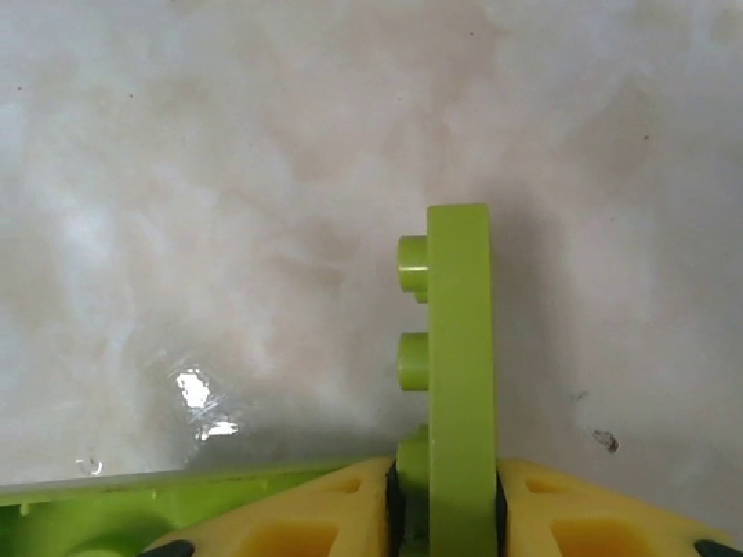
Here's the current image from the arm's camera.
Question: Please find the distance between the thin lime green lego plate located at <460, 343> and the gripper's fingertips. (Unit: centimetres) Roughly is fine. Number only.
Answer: 3

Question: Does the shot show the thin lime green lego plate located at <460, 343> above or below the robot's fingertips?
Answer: above

